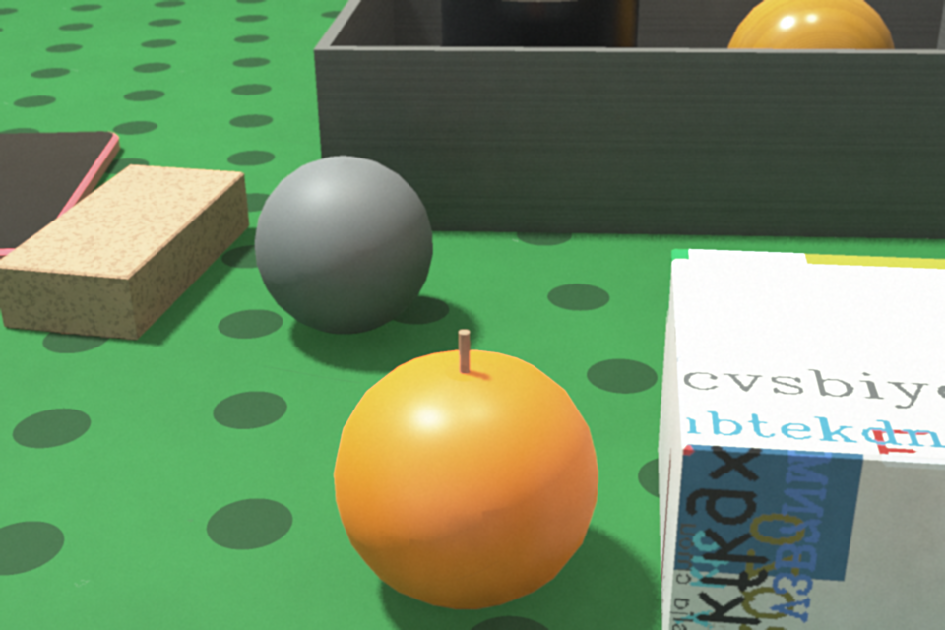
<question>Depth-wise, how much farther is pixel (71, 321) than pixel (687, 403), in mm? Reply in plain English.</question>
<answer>Measured from the camera, pixel (71, 321) sits behind pixel (687, 403) by 167mm.</answer>
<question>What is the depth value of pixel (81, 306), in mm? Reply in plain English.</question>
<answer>From where the picture was taken, pixel (81, 306) is about 415mm away.</answer>
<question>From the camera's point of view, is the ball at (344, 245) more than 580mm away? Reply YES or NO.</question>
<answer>NO.</answer>
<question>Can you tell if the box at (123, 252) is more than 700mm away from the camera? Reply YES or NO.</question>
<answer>NO.</answer>
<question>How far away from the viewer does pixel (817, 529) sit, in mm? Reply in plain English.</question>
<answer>From the viewpoint of this photo, pixel (817, 529) is 242mm away.</answer>
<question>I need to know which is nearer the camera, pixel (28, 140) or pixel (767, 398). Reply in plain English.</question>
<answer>Comparing how far pixel (28, 140) and pixel (767, 398) are from the camera, the nearer is pixel (767, 398).</answer>
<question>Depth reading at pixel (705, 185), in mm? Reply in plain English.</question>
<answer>Pixel (705, 185) is at a depth of 484mm.</answer>
